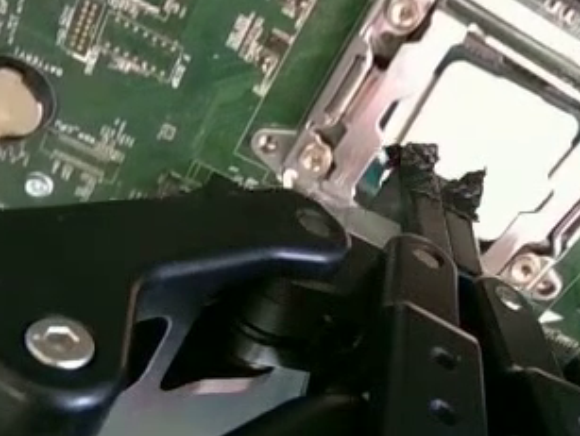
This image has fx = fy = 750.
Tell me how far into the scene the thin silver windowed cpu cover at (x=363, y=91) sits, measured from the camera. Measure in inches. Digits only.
7.5
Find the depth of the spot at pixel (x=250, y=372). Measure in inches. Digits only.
4.3
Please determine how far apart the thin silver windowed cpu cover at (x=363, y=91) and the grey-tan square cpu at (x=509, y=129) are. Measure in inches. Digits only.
1.5
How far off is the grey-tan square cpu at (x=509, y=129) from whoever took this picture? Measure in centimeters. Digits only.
18.7
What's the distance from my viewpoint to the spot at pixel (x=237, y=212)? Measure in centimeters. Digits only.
10.8
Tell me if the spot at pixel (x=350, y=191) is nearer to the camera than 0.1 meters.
No.
